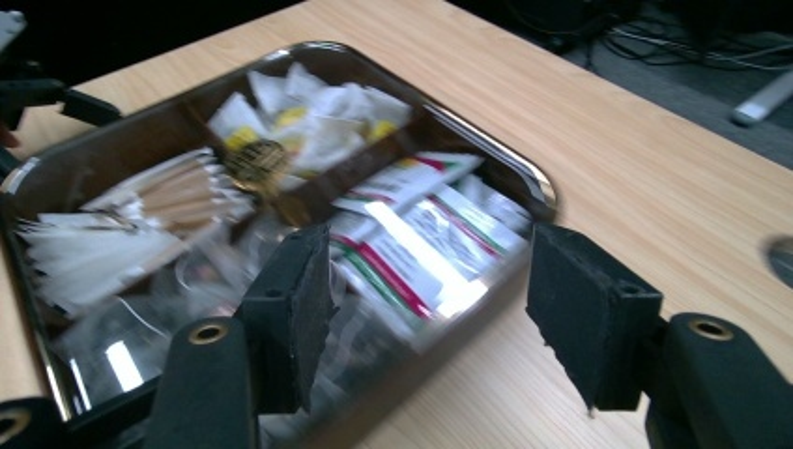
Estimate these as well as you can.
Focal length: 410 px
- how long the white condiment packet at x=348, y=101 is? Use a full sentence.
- The longest measurement of the white condiment packet at x=348, y=101 is around 4.3 centimetres.
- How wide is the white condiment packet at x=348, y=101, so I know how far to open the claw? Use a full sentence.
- The span of the white condiment packet at x=348, y=101 from edge to edge is 2.5 centimetres.
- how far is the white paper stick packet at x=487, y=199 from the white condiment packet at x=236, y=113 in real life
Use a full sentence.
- The direct distance between the white condiment packet at x=236, y=113 and the white paper stick packet at x=487, y=199 works out to 19.3 centimetres.
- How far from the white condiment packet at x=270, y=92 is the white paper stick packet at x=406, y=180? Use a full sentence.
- In the real scene, the white paper stick packet at x=406, y=180 and the white condiment packet at x=270, y=92 are separated by 14.0 centimetres, point to point.
